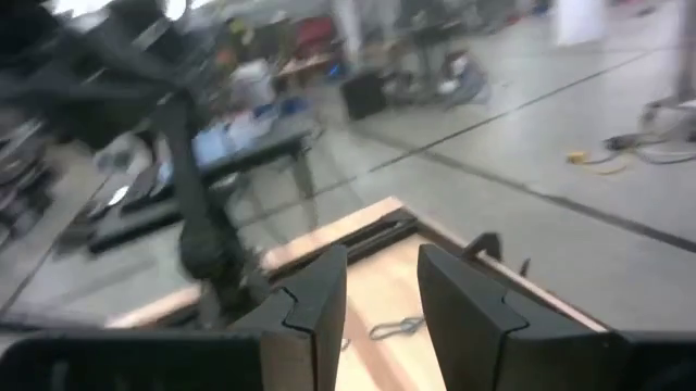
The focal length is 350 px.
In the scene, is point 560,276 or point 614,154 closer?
point 560,276

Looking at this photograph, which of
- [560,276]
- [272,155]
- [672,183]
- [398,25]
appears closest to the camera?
[272,155]

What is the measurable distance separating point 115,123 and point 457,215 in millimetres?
2274

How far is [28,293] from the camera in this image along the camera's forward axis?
9.131 feet

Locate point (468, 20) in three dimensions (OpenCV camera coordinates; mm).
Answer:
(1607, -2394, 4736)

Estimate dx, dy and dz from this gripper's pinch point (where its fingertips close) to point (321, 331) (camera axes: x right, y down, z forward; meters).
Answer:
(-0.016, 0.006, -0.045)

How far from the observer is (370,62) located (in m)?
4.846

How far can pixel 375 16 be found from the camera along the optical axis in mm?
4584

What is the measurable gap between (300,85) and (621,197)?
3.938 m

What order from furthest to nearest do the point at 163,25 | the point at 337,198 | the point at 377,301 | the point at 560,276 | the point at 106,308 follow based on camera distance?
the point at 337,198
the point at 106,308
the point at 560,276
the point at 377,301
the point at 163,25

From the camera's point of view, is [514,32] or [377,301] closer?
[377,301]

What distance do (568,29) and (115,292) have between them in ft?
18.676

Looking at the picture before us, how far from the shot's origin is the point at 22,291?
284.8cm

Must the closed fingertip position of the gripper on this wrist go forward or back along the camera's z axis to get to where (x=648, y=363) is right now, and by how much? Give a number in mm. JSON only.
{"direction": "back", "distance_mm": 73}

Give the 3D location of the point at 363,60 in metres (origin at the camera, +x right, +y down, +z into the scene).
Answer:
(0.201, -1.879, 4.832)

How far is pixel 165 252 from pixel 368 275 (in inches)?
106.10

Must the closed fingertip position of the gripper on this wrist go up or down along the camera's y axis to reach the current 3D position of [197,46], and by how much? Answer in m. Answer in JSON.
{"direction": "up", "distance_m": 0.157}

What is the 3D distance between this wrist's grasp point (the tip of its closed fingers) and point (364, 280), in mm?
528

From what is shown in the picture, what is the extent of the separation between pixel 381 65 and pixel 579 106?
250.9cm

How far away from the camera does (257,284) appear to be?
621mm

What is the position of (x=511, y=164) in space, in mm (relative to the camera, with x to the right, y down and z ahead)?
(1275, -257, 2761)

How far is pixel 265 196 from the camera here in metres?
3.305

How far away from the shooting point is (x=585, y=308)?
146.7 cm

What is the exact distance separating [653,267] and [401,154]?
2230 millimetres

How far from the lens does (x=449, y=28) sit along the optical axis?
472.1 cm

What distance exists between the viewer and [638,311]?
4.577 ft

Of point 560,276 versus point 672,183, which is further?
point 672,183
